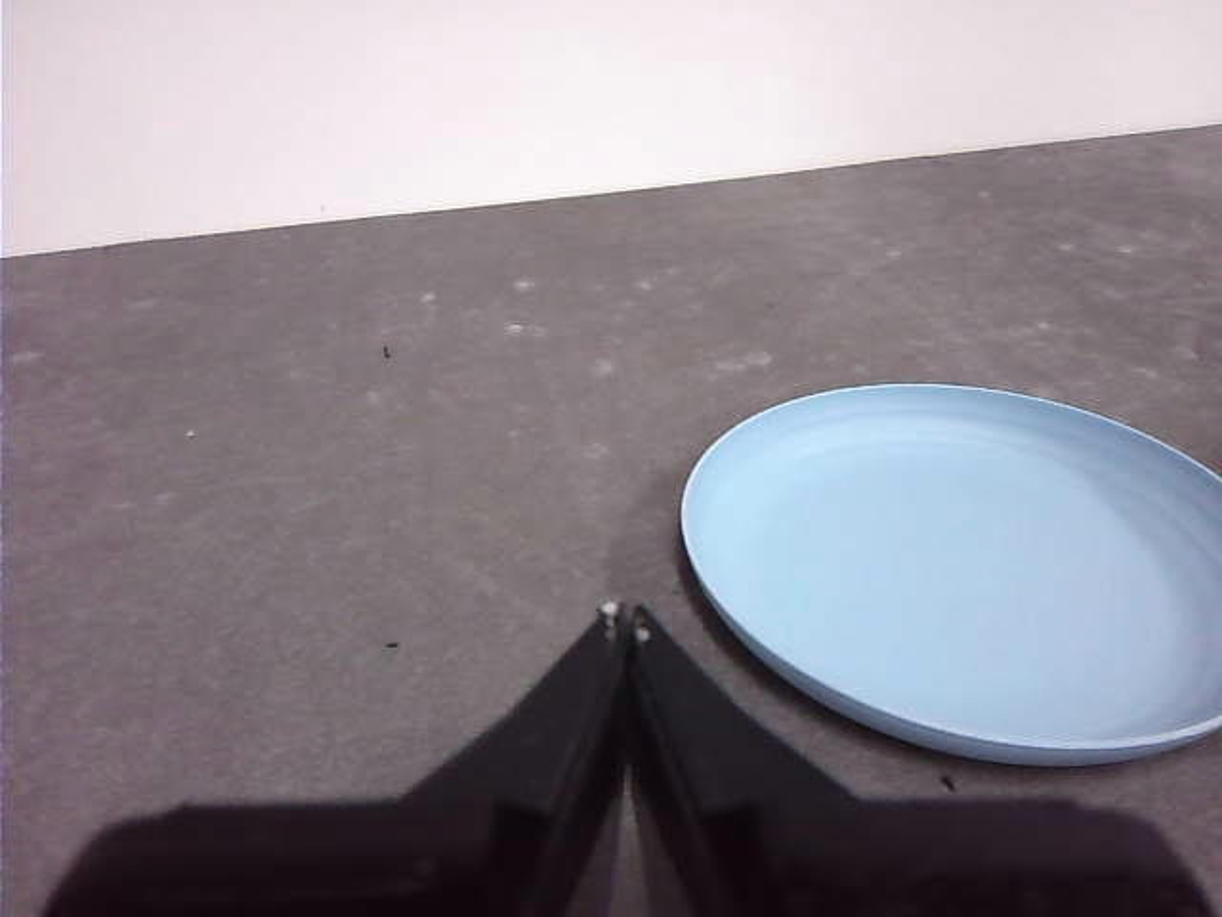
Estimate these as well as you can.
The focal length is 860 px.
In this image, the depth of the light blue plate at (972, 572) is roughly 31.2 centimetres.
